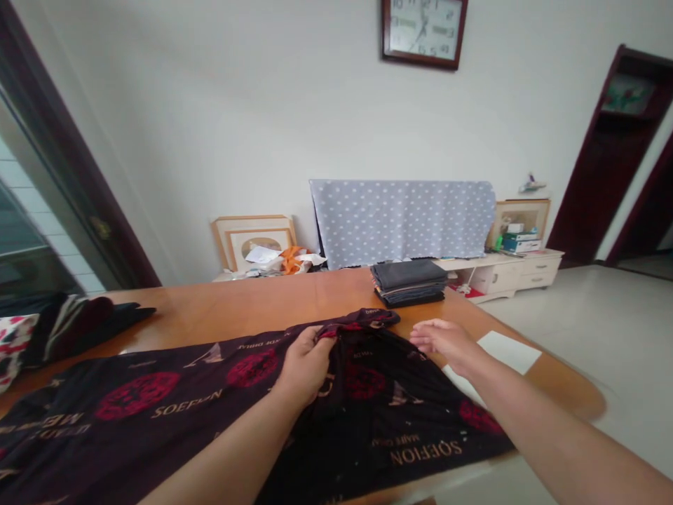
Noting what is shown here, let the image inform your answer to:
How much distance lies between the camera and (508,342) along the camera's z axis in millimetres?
415

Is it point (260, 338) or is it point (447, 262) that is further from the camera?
point (447, 262)

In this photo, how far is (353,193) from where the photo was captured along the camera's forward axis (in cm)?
136.2

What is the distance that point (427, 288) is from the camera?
0.600 metres

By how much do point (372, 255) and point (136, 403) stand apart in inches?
51.23

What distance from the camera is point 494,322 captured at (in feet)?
1.612

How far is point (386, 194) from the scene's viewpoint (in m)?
1.396

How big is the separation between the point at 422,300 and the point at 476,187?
1.397 meters

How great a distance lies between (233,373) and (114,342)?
36.9 centimetres

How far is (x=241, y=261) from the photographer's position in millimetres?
1693

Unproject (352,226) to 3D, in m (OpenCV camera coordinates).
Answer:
(0.117, -0.216, 1.443)

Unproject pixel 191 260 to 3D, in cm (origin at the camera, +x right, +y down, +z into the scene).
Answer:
(-101.3, 8.5, 182.7)

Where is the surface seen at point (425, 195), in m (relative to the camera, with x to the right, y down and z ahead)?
(0.606, -0.504, 1.436)

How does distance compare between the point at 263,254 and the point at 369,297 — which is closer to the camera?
the point at 369,297

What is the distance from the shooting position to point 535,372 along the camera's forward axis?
334 millimetres

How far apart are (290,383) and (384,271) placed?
44.6 cm

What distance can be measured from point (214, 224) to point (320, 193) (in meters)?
0.807

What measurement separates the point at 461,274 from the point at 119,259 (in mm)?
2434

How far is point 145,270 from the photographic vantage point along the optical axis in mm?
1559

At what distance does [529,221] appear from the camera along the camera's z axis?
5.835 ft

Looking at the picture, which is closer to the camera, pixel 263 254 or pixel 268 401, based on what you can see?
pixel 268 401

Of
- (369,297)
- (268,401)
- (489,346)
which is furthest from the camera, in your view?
(369,297)

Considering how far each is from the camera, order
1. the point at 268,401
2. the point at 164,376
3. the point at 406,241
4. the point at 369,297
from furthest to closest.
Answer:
the point at 406,241
the point at 369,297
the point at 164,376
the point at 268,401
